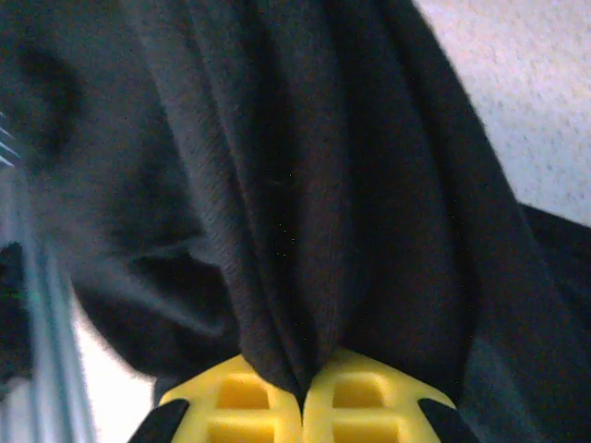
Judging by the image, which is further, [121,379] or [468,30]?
[468,30]

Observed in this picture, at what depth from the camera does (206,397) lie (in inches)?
2.54

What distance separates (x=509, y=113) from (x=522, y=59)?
7.3 cm

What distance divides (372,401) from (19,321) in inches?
16.64

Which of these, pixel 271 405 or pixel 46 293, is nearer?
pixel 271 405

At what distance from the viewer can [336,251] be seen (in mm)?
69

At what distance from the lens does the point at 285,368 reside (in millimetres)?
68

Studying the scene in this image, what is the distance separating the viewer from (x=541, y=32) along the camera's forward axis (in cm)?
34.9

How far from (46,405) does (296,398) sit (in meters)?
0.346

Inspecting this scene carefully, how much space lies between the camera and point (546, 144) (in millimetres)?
283

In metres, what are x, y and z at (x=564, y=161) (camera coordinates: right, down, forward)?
(0.202, -0.048, 0.270)

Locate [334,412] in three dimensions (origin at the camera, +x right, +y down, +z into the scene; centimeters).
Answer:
(0.6, 3.1, 6.0)

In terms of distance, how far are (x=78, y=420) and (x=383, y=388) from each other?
317 mm

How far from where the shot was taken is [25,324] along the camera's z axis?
0.365m

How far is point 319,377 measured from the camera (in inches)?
2.78

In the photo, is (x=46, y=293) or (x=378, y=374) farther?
(x=46, y=293)

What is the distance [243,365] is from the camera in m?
0.076

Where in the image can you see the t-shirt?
(305,185)
